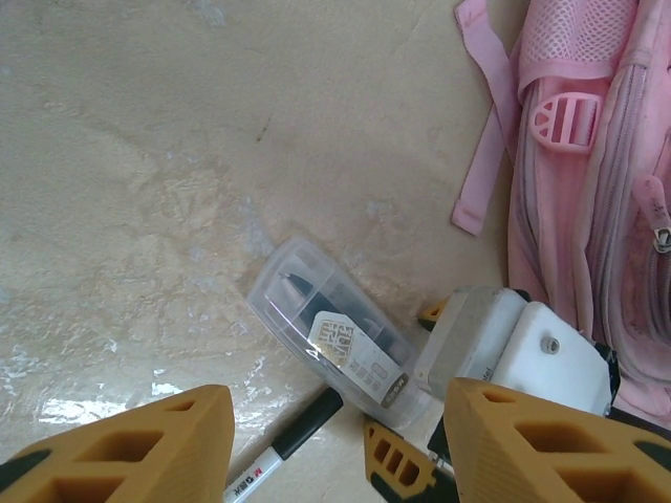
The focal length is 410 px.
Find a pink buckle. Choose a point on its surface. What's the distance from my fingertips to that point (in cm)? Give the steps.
Where the fingertips would meet: pixel (340, 403), depth ~ 9.3 cm
Pink buckle: pixel (564, 121), depth ~ 23.2 cm
Ahead = object depth - fingertip depth = 23.2 - 9.3 = 13.9 cm
Right of the fingertips ~ 13.1 cm
Down from the fingertips ~ -10.9 cm
Straight-line distance = sqrt(ahead**2 + right**2 + down**2) = sqrt(13.9**2 + 13.1**2 + (-10.9)**2) = 22.0 cm
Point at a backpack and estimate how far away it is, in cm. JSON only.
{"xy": [581, 89], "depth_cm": 23.3}
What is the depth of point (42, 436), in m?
0.158
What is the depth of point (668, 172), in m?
0.227
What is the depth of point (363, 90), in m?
0.213
